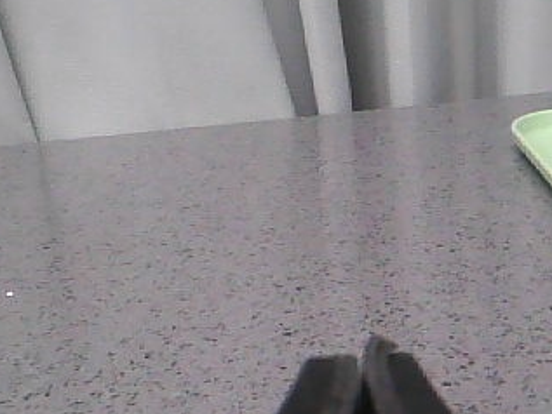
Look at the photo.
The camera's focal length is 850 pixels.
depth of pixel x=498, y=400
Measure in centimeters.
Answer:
27.0 cm
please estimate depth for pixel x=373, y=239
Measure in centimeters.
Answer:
40.8 cm
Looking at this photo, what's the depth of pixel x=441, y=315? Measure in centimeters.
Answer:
32.9 cm
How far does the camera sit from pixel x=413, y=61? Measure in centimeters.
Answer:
62.9 cm
